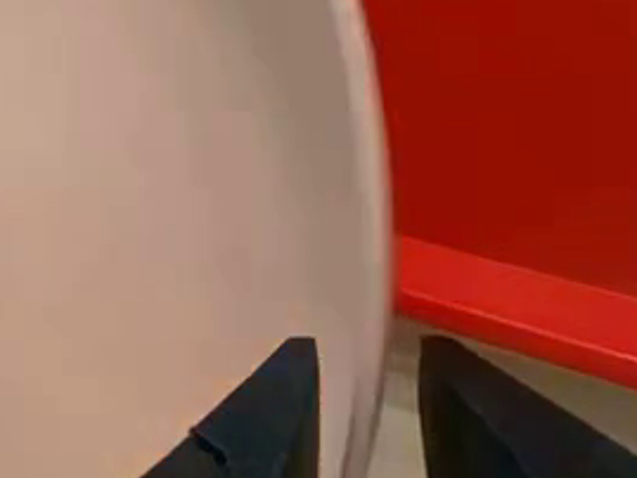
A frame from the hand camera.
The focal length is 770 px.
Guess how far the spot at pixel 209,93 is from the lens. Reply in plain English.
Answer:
Judging by eye, the spot at pixel 209,93 is 0.153 m from the camera.
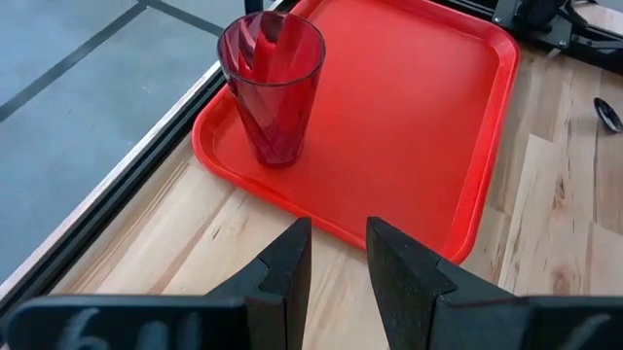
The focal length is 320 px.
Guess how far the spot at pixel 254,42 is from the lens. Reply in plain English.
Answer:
Judging by eye, the spot at pixel 254,42 is 0.292 m from the camera.
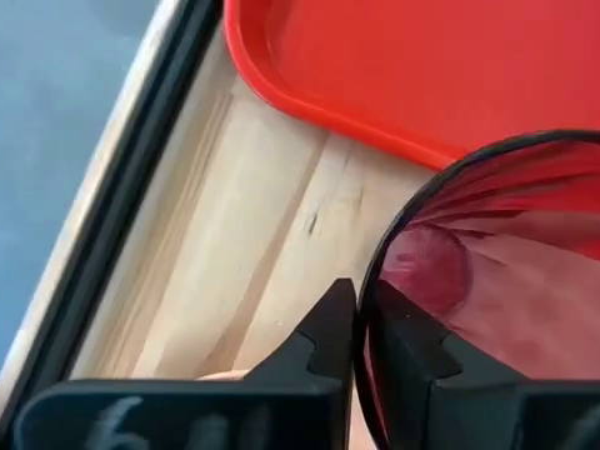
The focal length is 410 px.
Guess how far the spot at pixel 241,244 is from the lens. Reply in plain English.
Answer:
Judging by eye, the spot at pixel 241,244 is 0.253 m from the camera.
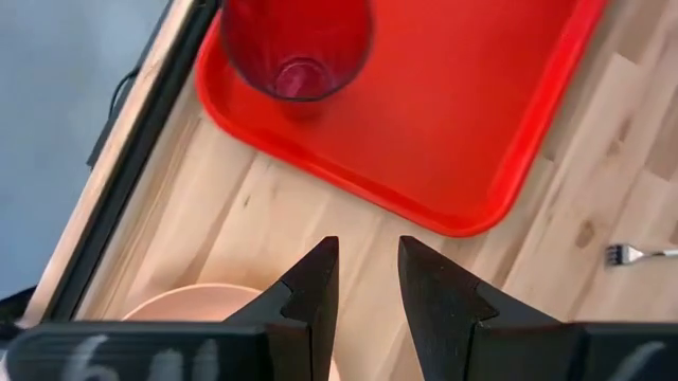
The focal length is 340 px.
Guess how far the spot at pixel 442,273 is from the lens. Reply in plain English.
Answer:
Judging by eye, the spot at pixel 442,273 is 0.078 m from the camera.
